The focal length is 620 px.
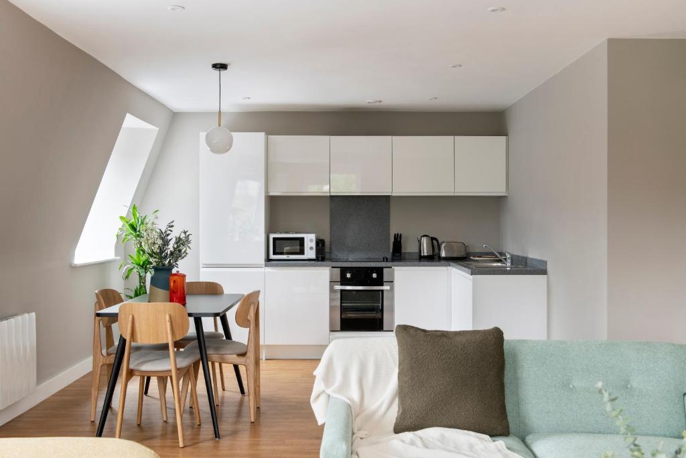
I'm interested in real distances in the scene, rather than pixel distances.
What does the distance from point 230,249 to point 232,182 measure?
70cm

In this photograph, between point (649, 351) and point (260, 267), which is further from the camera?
point (260, 267)

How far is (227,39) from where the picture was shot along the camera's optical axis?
4.22 metres

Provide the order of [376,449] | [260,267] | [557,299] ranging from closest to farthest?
[376,449] → [557,299] → [260,267]

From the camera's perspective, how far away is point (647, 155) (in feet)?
13.9

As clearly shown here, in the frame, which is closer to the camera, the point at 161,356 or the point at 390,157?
the point at 161,356

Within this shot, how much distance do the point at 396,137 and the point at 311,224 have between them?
1404 millimetres

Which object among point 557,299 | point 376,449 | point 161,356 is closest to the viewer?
point 376,449

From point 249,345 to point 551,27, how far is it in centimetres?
294

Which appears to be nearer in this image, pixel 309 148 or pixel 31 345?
pixel 31 345

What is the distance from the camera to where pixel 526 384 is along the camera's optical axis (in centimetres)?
290

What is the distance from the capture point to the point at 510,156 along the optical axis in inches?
259

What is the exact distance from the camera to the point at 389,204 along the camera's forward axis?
708cm

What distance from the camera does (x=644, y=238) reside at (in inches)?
167

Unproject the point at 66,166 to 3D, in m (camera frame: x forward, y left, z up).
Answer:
(4.80, 2.16, 0.49)

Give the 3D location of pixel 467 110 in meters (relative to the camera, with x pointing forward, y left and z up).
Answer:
(6.97, -1.41, 1.33)

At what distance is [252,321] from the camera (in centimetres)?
441

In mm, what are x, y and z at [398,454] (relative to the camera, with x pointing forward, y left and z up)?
(2471, -222, -903)

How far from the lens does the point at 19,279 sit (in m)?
4.50

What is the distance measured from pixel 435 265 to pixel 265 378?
6.85 feet

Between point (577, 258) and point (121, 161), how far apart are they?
15.2 ft

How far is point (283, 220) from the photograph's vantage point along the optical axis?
7.07 metres

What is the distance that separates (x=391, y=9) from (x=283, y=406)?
2963mm
